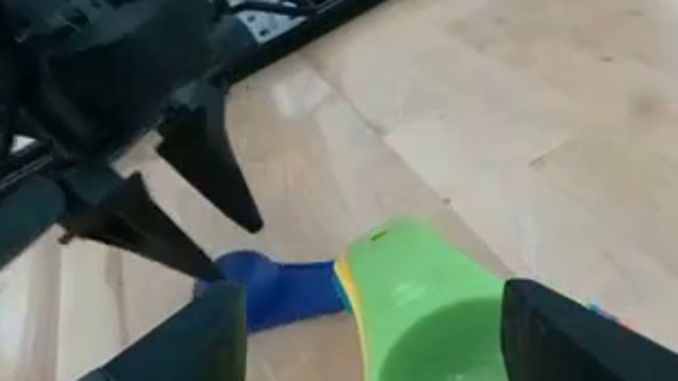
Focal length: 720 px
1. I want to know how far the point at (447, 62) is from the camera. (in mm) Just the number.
496
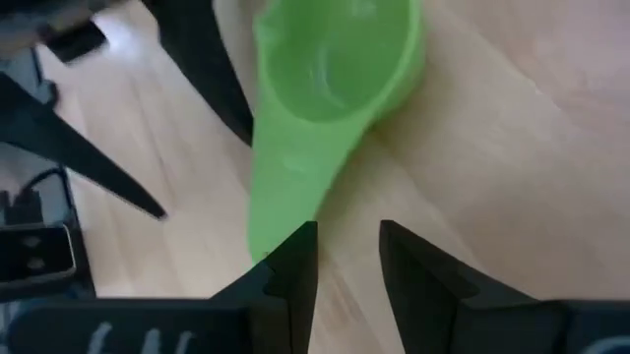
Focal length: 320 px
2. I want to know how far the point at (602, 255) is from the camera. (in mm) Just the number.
87
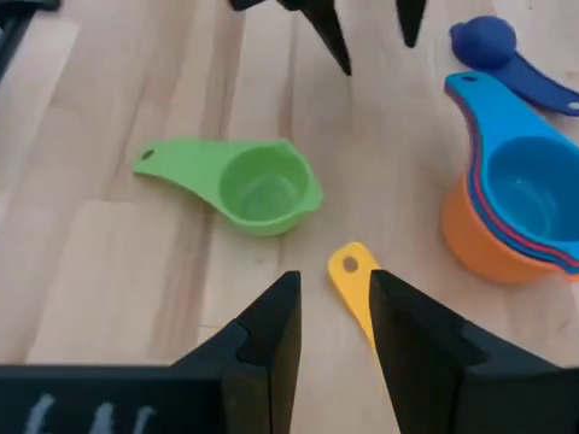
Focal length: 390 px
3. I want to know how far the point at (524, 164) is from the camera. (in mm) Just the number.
231
